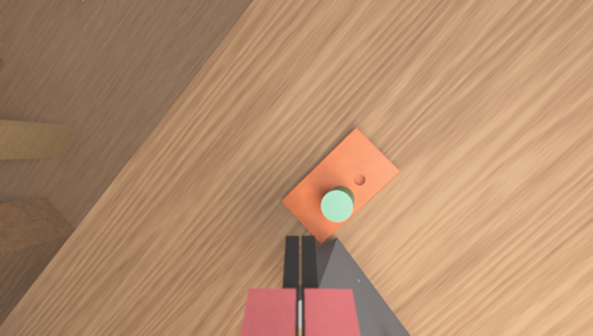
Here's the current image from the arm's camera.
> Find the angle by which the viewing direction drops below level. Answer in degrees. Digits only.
78
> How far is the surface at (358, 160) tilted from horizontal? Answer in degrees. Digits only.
0
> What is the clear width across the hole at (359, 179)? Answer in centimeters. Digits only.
1.6
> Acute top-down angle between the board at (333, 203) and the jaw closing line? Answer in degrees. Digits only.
45
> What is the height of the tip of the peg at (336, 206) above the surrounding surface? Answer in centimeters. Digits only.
5.7
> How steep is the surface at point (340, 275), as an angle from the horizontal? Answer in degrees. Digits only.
90
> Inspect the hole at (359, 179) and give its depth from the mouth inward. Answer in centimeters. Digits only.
1.0
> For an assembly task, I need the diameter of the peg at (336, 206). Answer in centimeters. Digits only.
3.9
